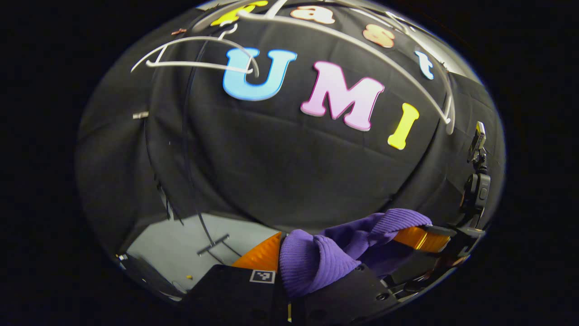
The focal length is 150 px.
How far away from the viewer does point [288, 96] sit? Tell me briefly.
Answer: It's roughly 575 millimeters from the lens.
Point [319, 100] or point [312, 218]: which one is nearer the camera? Tell me briefly.
Answer: Point [319, 100] is closer to the camera.
In terms of depth, which comes first from the camera: point [302, 155] or point [310, 76]? Tell me briefly.
Answer: Point [310, 76] is nearer the lens.
What is the distance between the camera and point [321, 119]? Tell me briefly.
Answer: Its depth is about 617 millimeters.
I want to know how far point [319, 100] is from point [302, 155]. Tell me briefly.
Answer: Around 312 millimeters.
Please determine how far apart point [306, 76] and point [321, 119] are. Tell me briefly.
Answer: The distance is about 238 millimeters.
What's the range from the camera to point [306, 76]? Tell me briefly.
Answer: Close to 523 millimeters.
distance point [312, 218] and point [288, 96]
Tell me briefly.
Answer: Somewhere around 879 millimeters.
